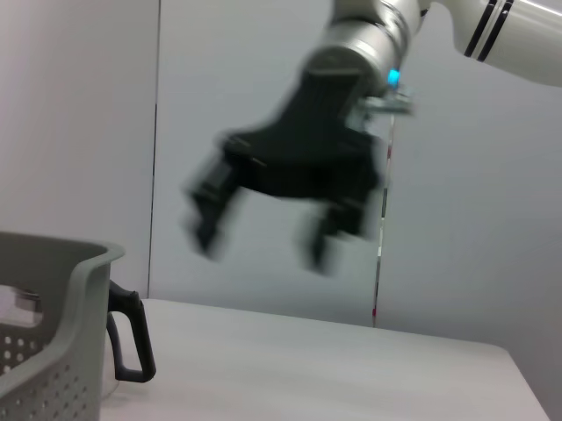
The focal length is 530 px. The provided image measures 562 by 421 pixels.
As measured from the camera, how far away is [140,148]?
2.844ft

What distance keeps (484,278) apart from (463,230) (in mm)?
84

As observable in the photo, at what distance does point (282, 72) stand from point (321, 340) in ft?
1.396

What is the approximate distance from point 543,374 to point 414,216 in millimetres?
323

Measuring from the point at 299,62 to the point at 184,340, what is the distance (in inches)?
18.31

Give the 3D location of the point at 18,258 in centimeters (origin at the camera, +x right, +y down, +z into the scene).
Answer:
(-16.9, 2.9, 35.8)

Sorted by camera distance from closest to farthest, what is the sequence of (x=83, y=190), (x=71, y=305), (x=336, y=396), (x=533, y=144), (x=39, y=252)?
(x=71, y=305), (x=39, y=252), (x=336, y=396), (x=83, y=190), (x=533, y=144)

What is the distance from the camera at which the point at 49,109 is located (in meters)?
0.640

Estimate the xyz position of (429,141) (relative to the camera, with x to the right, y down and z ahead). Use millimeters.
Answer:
(245, -115, 848)

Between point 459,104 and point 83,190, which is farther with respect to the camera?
point 459,104

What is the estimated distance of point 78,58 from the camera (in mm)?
689

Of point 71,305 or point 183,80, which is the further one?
point 183,80

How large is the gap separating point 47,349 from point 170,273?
2.219ft

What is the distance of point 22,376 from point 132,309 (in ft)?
0.996

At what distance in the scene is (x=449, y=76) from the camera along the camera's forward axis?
2.740 feet

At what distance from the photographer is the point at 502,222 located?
2.771 feet

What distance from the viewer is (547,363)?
857mm

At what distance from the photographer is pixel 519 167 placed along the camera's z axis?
0.834m

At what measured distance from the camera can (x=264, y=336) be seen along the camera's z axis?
2.470 ft

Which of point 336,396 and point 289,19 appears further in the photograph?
point 289,19

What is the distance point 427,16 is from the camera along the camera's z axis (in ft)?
2.720

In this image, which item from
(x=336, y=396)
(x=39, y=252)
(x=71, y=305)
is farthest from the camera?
(x=336, y=396)

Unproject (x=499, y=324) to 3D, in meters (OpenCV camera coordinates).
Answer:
(0.357, 0.177, 0.860)
